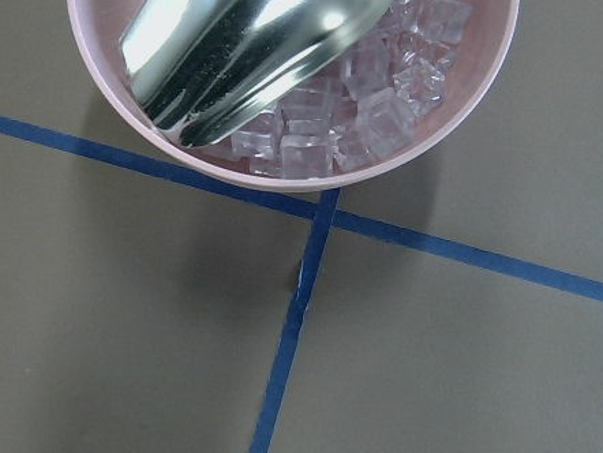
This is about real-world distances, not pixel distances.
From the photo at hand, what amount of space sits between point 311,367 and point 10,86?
0.787 feet

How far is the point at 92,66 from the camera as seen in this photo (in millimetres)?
272

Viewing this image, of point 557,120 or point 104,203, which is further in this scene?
point 557,120

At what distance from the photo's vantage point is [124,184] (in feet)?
1.174

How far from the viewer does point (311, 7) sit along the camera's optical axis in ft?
0.984

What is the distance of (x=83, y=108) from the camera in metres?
0.364

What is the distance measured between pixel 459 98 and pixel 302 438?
0.630 feet

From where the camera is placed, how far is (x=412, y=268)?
0.361m

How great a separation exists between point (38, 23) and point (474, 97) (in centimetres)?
25.8

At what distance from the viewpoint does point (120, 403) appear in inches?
13.21

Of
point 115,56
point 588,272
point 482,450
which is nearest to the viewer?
point 115,56

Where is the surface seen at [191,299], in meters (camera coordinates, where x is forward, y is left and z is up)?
(0.349, 0.061, -0.041)

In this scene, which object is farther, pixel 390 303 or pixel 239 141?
pixel 390 303

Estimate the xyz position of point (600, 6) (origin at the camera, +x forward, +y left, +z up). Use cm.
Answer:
(39.9, -18.0, 13.3)

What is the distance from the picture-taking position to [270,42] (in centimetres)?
30.2

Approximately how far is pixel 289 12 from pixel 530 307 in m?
0.207

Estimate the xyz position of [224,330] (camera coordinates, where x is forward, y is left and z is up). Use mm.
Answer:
(347, 43, -58)

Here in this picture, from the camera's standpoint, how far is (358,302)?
0.355 metres

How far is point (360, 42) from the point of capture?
12.93 inches

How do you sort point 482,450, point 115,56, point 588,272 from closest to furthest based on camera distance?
1. point 115,56
2. point 482,450
3. point 588,272

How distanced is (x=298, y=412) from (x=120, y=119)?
19.6 cm

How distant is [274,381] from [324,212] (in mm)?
99

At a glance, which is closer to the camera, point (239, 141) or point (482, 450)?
point (239, 141)
